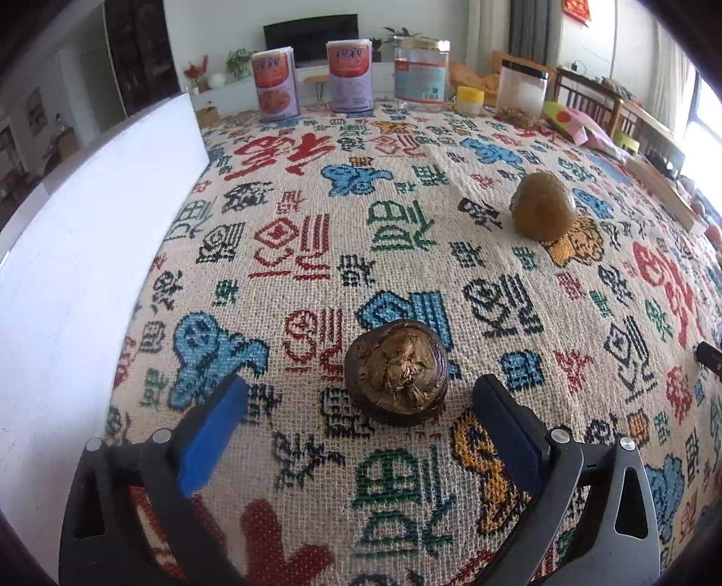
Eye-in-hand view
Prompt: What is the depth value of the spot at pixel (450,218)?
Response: Approx. 18.2cm.

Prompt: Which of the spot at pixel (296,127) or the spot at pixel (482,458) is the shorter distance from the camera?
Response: The spot at pixel (482,458).

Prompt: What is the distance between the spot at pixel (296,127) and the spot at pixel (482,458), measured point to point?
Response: Approx. 39.8cm.

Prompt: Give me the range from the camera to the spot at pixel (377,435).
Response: Approx. 10.3cm.

